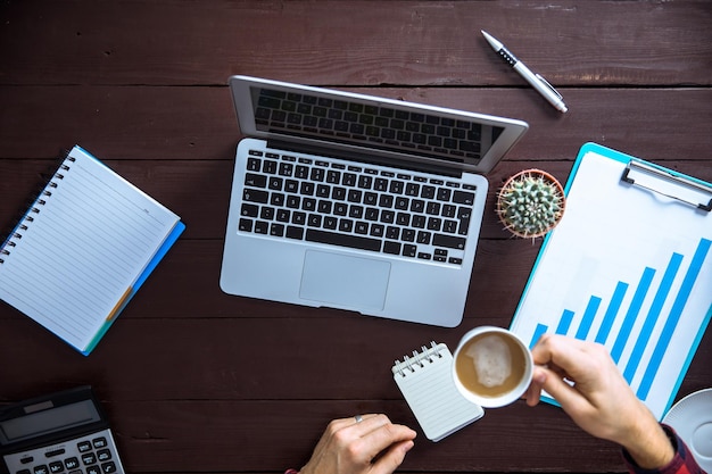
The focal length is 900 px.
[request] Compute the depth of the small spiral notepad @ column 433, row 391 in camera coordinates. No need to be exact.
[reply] 1.08 metres
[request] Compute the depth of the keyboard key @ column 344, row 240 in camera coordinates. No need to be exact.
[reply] 1.06 metres
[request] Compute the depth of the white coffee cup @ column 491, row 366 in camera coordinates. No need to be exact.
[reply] 0.95 metres
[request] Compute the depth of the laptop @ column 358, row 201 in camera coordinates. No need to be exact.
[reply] 1.06 metres
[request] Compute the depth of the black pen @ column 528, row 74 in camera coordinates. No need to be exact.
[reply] 1.08 metres
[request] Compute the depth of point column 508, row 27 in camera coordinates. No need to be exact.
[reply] 1.08 metres
